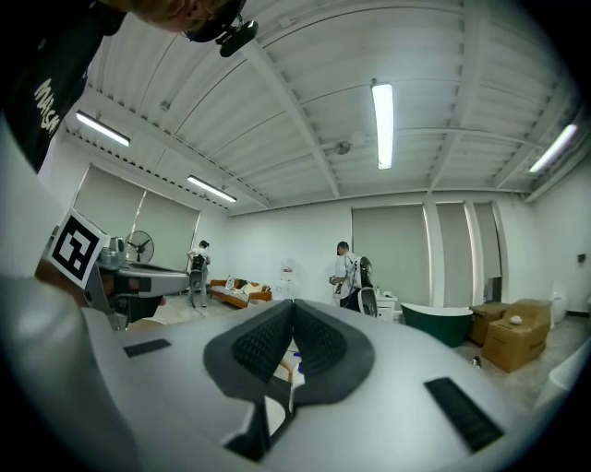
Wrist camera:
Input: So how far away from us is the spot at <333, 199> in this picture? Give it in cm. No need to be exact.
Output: Approx. 300 cm.
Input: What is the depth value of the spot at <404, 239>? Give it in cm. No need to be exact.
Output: Approx. 236 cm.
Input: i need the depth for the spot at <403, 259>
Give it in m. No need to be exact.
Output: Approx. 2.28 m.
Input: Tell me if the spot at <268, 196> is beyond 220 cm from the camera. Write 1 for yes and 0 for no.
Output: 1
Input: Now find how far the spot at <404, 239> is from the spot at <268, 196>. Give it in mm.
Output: Approx. 3339 mm.
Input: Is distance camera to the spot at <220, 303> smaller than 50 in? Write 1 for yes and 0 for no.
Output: 0
